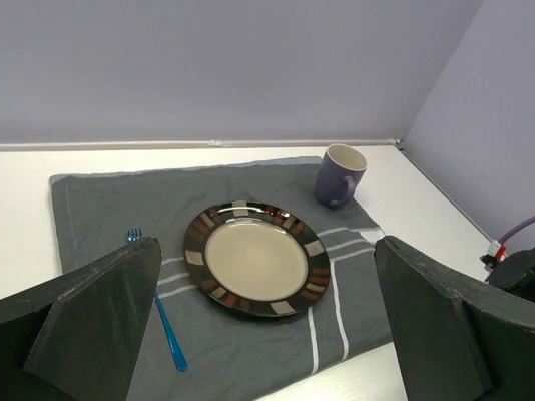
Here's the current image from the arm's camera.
The approach-axis offset between the TCP and the dark grey placemat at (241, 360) is 0.063 metres.
Measured sideways from the fingers, the position of the fork is 0.113 metres to the left.
The fork lies ahead of the gripper tips, along the gripper axis, by 0.053 metres.
To line the gripper up with the dark grey placemat, it needs to move 0.044 metres to the left.
